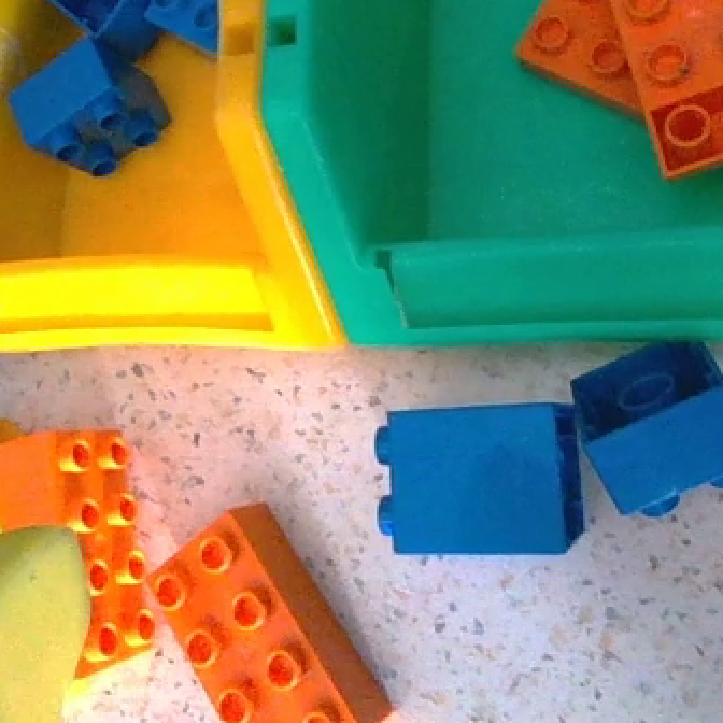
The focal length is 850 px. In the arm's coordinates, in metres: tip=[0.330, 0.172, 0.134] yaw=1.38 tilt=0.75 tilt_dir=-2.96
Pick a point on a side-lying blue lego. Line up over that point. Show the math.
Side-lying blue lego: pixel (87, 108)
Spot straight below the gripper: (555, 514)
Error right in the picture ≈ -0.123 m
Error up in the picture ≈ 0.107 m
Picture right, in the arm's axes = (cos(yaw), sin(yaw)) = (cos(1.38), sin(1.38)) = (0.190, 0.982)
Picture up, in the arm's axes = (-sin(yaw), cos(yaw)) = (-0.982, 0.190)
Move = error right · picture right + error up · picture up = -0.123 · (0.190, 0.982) + 0.107 · (-0.982, 0.190) = (-0.128, -0.100) m
Goal = tip + move = (0.330, 0.172) + (-0.128, -0.100) = (0.202, 0.072) m
Distance to move = √((-0.128)² + (-0.100)²) = 0.162 m
Lined up to begin with (within 0.02 m)? 0.162 ≥ 0.02, so no
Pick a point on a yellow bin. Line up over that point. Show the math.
Yellow bin: pixel (207, 194)
Spot straight below the gripper: (555, 514)
Error right in the picture ≈ -0.103 m
Error up in the picture ≈ 0.088 m
Picture right, in the arm's axes = (cos(yaw), sin(yaw)) = (cos(1.38), sin(1.38)) = (0.190, 0.982)
Picture up, in the arm's axes = (-sin(yaw), cos(yaw)) = (-0.982, 0.190)
Move = error right · picture right + error up · picture up = -0.103 · (0.190, 0.982) + 0.088 · (-0.982, 0.190) = (-0.106, -0.084) m
Goal = tip + move = (0.330, 0.172) + (-0.106, -0.084) = (0.224, 0.088) m
Distance to move = √((-0.106)² + (-0.084)²) = 0.135 m
Lined up to begin with (within 0.02 m)? 0.135 ≥ 0.02, so no
